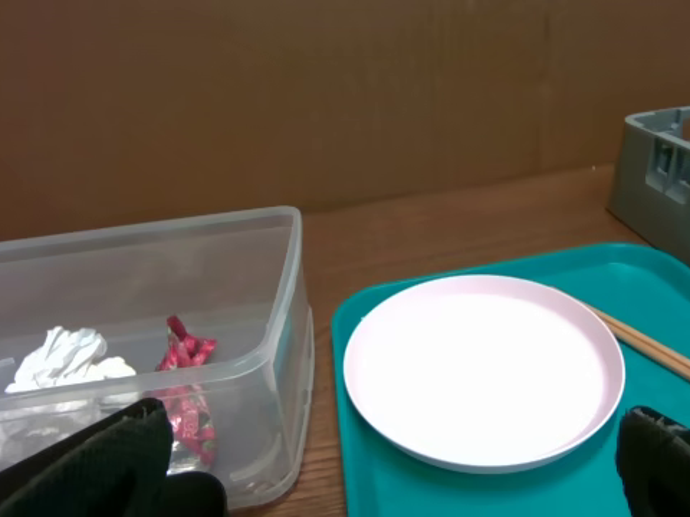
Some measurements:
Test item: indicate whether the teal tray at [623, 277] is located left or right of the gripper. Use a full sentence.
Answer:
To center on the teal tray at [623, 277], the arm must translate right.
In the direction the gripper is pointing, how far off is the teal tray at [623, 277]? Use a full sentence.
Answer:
The forward offset of the teal tray at [623, 277] from the gripper's fingertips along the gripper's pointing direction is 29.6 centimetres.
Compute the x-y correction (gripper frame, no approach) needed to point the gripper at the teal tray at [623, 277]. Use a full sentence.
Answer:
Aligning the claw with the teal tray at [623, 277] in gripper coordinates takes 20.2 centimetres to the right and 12.6 centimetres down.
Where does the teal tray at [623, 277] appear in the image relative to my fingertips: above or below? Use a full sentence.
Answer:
The teal tray at [623, 277] appears above the fingertips in the image.
